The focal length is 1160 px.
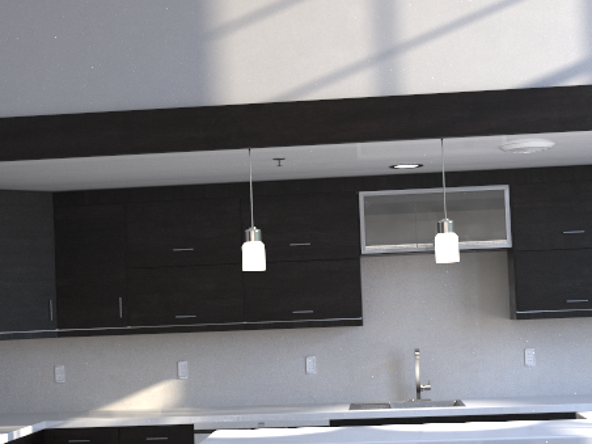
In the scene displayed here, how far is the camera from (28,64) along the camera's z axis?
5242 millimetres

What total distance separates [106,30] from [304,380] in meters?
2.97

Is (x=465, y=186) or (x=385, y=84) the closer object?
(x=385, y=84)

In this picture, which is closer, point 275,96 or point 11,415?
point 275,96

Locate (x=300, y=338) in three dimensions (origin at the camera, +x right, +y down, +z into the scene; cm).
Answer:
(3, 74, 738)

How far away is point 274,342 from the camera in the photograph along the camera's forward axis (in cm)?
739

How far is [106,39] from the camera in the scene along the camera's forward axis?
5.22m

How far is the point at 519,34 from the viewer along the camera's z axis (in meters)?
5.10

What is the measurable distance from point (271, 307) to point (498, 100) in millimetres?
2499

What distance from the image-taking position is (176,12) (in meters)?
5.21

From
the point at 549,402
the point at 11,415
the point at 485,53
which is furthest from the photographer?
the point at 11,415

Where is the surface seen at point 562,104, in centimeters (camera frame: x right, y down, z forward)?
(114, -51, 503)

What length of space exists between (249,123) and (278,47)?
36 centimetres

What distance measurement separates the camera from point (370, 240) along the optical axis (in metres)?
7.06

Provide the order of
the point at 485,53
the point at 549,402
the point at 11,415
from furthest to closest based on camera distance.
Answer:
the point at 11,415, the point at 549,402, the point at 485,53

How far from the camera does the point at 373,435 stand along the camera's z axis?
466cm

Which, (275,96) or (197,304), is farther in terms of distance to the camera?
(197,304)

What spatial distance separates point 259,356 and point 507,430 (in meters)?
2.93

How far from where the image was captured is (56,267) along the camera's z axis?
7190 millimetres

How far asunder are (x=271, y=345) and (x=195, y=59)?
269 cm

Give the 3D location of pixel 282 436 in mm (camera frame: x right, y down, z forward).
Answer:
(-57, 882, 4742)

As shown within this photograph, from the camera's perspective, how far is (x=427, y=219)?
705cm

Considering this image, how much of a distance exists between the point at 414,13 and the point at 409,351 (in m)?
2.80
